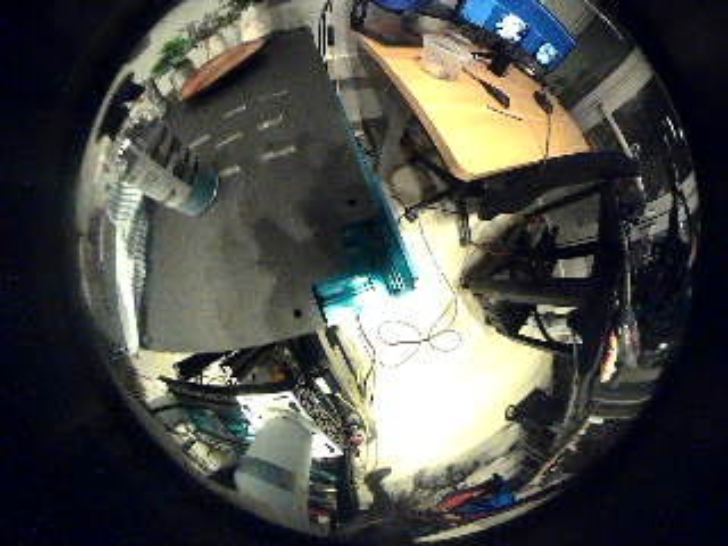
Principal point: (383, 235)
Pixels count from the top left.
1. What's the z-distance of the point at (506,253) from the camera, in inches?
33.3 inches
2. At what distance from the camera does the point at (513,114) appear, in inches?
12.8 inches
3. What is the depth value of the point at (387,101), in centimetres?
49.9 centimetres
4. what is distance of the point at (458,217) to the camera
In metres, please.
1.124 metres
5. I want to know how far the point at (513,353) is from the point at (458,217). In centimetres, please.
118.5 centimetres
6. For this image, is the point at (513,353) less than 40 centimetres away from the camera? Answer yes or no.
No
